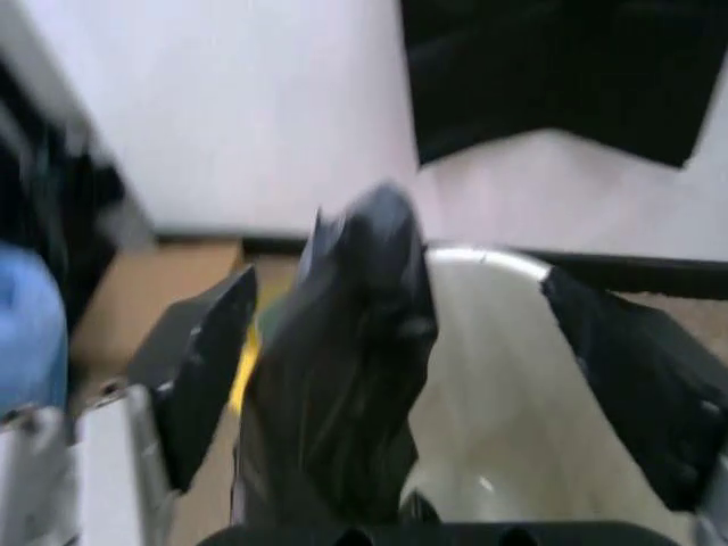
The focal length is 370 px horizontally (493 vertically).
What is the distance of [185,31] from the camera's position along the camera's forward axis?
0.53m

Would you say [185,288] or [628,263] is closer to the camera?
[628,263]

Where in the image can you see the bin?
[499, 432]

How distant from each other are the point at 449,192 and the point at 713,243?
34.6cm

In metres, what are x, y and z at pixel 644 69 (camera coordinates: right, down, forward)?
(0.270, -0.147, 0.347)

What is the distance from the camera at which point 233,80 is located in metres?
0.56

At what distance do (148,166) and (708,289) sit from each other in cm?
95.8

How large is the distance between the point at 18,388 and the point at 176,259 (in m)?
0.28

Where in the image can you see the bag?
[354,377]

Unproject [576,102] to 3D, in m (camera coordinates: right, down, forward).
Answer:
(0.239, -0.144, 0.405)

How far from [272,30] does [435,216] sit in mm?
313

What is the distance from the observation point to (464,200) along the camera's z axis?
1.844 ft

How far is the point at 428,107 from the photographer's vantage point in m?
0.44

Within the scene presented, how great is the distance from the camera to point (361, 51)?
47.3 centimetres

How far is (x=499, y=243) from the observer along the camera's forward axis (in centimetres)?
58.8

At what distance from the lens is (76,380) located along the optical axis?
2.104ft

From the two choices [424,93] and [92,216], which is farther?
[92,216]

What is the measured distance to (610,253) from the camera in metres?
0.54

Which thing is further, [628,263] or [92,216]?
[92,216]
